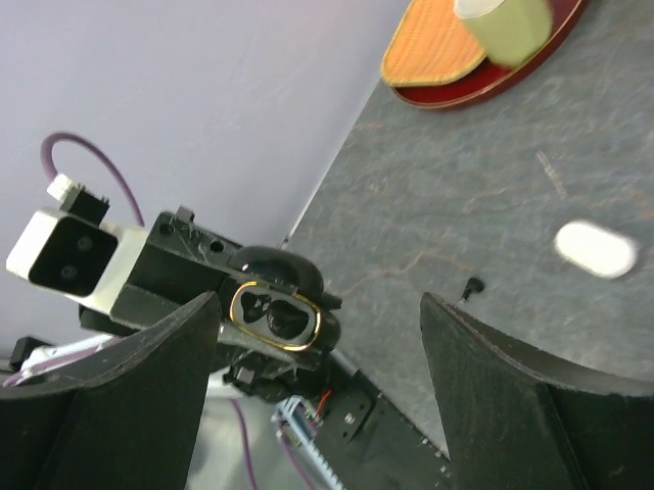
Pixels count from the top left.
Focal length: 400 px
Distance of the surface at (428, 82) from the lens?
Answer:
About 57.5 cm
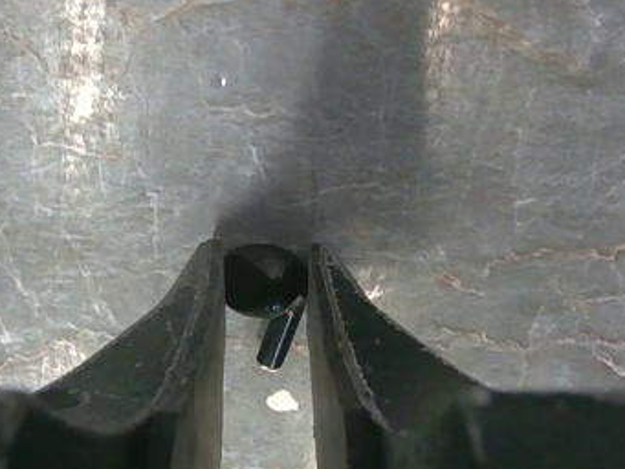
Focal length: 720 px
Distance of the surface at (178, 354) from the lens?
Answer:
About 9.0 cm
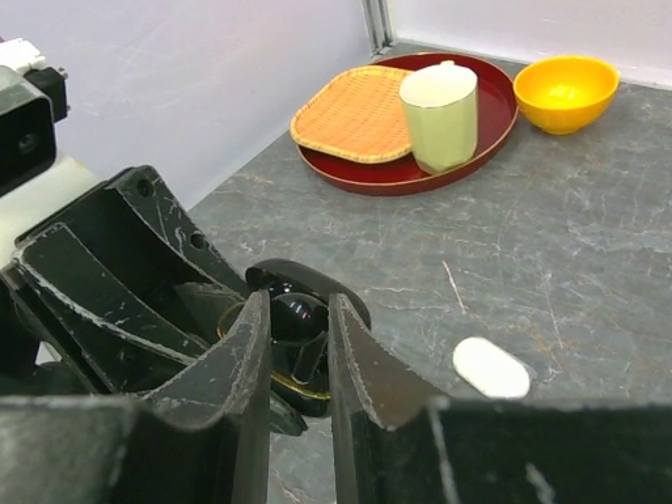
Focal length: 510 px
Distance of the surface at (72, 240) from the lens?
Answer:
About 19.0 cm
